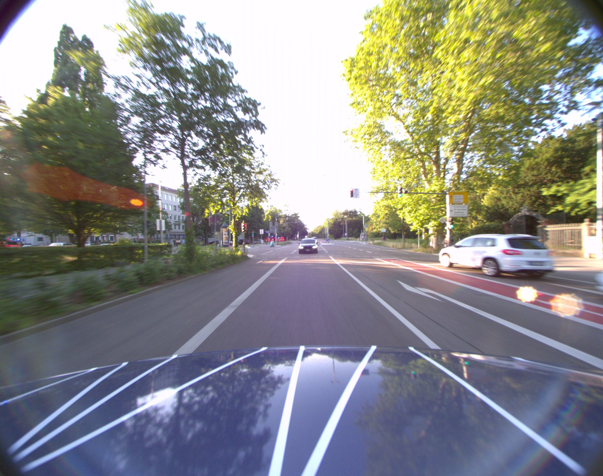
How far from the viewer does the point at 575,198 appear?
13528 mm

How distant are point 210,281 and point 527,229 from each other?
43.6m

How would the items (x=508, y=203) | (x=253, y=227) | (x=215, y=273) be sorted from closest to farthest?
(x=215, y=273) < (x=508, y=203) < (x=253, y=227)

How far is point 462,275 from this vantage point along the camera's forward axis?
9042 millimetres

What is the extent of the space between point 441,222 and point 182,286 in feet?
64.3

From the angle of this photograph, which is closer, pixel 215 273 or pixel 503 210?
pixel 215 273

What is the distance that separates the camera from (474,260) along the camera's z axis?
8924 mm

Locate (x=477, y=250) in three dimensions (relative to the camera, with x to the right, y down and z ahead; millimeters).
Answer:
(7298, 424, 8861)

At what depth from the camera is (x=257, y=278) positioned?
904cm

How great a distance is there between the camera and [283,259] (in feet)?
53.8

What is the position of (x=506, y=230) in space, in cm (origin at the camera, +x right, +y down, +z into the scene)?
(2528, -124, 2621)

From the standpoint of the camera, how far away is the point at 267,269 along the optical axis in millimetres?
11524

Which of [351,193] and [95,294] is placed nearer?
[95,294]

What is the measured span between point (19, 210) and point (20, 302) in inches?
462

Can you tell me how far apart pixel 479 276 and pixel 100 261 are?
18581mm

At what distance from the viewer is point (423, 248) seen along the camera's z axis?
22351mm

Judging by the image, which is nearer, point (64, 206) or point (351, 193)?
point (64, 206)

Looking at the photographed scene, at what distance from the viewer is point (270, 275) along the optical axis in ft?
31.5

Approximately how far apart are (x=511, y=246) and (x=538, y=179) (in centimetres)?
3437

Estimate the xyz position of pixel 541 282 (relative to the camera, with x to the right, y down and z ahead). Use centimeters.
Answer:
(887, 155, 788)

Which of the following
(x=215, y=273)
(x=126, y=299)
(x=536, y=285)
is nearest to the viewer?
(x=126, y=299)

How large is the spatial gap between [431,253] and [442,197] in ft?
20.5

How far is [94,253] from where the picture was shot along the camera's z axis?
36.8 ft
